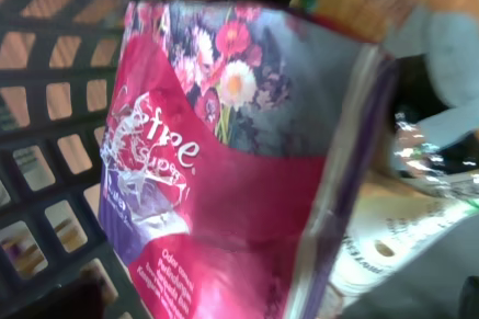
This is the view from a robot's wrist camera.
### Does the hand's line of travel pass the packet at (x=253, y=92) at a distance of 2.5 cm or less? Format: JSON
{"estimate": false}

